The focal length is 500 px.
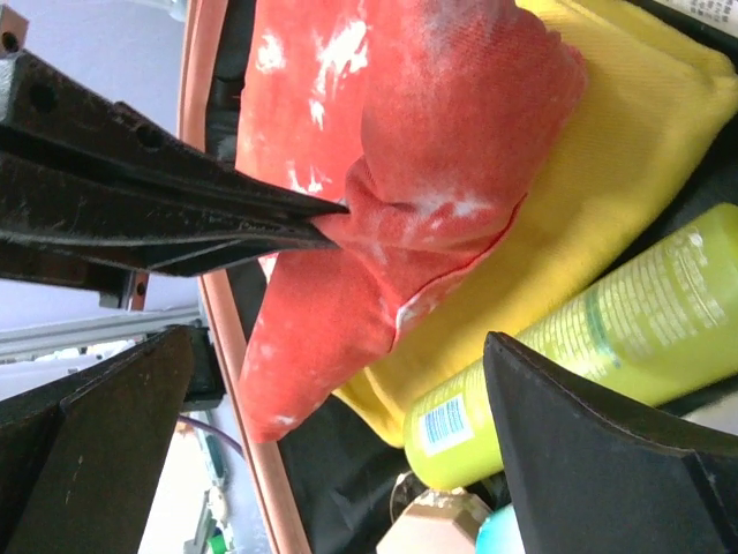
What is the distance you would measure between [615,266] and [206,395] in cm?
44.3

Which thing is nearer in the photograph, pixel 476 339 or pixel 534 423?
pixel 534 423

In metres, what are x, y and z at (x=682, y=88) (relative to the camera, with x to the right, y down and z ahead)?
(0.091, -0.055, 0.146)

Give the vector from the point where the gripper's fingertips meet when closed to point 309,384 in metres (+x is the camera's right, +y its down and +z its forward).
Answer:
(-0.019, 0.034, 0.094)

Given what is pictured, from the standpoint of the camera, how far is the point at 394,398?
30.9 centimetres

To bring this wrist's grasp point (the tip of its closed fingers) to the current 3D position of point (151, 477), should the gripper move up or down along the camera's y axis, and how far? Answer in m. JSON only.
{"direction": "down", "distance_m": 0.030}

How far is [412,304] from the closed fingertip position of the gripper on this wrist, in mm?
59

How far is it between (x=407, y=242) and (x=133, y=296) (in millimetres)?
118

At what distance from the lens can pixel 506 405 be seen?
12.5cm

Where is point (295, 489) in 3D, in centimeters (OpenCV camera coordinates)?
(-4.6, 13.3, 31.2)

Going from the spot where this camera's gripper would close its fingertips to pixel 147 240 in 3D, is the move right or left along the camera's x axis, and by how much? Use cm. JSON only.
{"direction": "left", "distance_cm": 6.3}

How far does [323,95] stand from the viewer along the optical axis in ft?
0.90

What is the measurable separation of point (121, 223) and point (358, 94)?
14.3 cm

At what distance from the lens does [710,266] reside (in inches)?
5.24

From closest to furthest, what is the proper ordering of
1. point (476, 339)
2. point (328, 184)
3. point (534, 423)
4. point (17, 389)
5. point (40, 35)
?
point (534, 423) → point (476, 339) → point (328, 184) → point (17, 389) → point (40, 35)

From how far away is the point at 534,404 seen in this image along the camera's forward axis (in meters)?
0.11

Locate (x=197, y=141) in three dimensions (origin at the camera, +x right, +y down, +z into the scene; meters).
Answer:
(-0.143, -0.113, 0.412)

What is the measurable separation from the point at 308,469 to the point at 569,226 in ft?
0.73

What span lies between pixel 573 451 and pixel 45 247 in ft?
0.52

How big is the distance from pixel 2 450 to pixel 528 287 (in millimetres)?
188

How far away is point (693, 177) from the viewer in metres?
0.17

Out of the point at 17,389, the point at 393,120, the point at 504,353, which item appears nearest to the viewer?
the point at 504,353

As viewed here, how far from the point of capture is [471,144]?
0.15 m

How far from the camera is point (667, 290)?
5.59 inches

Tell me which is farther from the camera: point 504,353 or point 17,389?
point 17,389

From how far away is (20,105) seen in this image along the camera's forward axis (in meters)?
0.13

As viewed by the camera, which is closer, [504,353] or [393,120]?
[504,353]
